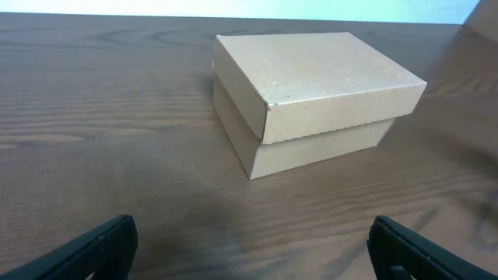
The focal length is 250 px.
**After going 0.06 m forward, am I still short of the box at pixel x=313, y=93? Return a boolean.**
True

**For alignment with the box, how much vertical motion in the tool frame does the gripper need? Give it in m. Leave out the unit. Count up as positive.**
+0.012

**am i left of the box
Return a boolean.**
True

